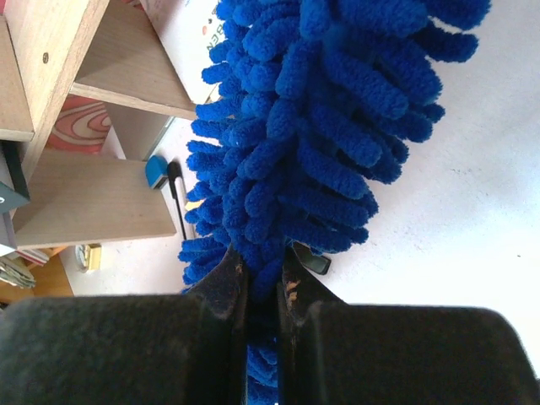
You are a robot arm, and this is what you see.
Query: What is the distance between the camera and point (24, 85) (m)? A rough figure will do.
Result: 0.27 metres.
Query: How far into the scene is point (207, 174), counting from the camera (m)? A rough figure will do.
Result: 0.13 metres.
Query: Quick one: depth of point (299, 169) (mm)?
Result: 108 millimetres.
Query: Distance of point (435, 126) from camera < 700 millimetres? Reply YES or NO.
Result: YES.
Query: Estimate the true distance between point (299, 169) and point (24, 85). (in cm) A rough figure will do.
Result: 28 centimetres.
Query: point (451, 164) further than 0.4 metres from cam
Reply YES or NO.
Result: NO.
